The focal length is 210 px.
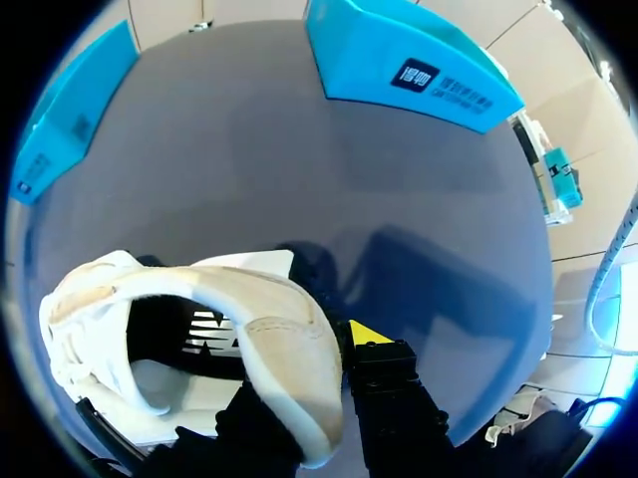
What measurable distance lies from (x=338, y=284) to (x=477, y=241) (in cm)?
22.7

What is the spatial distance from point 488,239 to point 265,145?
0.352 meters

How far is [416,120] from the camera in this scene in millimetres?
270

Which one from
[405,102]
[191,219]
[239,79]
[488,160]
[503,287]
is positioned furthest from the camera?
[488,160]

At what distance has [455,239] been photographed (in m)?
0.252

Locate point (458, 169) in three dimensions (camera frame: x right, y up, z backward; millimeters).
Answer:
(200, 121, -277)

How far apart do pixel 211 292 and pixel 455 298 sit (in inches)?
10.81

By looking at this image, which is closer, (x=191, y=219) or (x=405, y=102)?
(x=191, y=219)

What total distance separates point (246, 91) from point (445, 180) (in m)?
0.303

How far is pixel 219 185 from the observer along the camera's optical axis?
184mm

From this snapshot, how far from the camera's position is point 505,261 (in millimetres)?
286

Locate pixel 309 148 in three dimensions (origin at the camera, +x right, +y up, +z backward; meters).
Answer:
(-0.026, 0.107, -0.215)

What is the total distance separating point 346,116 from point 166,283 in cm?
26.4

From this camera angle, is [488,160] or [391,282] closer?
[391,282]

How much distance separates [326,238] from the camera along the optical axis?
205 mm

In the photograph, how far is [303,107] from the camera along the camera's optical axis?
22.2cm

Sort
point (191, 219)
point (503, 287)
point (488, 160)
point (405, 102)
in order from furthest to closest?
1. point (488, 160)
2. point (503, 287)
3. point (405, 102)
4. point (191, 219)

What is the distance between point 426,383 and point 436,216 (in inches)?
8.76

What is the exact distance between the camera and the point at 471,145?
0.304 metres

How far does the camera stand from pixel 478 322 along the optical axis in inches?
9.76

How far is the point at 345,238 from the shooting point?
21.0 centimetres

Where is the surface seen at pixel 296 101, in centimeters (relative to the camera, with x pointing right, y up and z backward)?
(-4.6, 18.5, -22.1)
